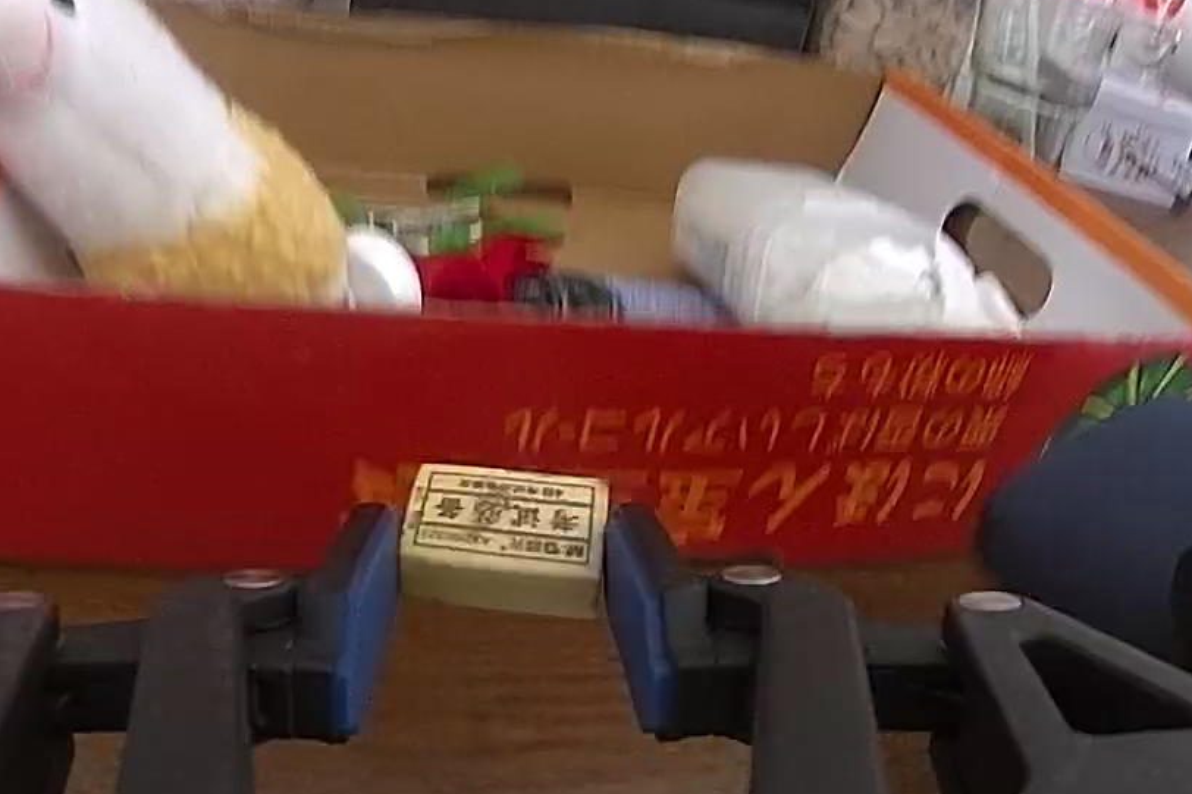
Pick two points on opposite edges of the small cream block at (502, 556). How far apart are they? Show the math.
Physical span ≈ 1.9 cm
Opposite edges: (497, 610), (510, 471)
Span in pixels = sqrt((510 - 497)^2 + (610 - 471)^2) = 140 px
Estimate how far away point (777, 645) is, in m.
0.090
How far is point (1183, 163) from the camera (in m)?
0.604
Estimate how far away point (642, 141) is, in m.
0.440
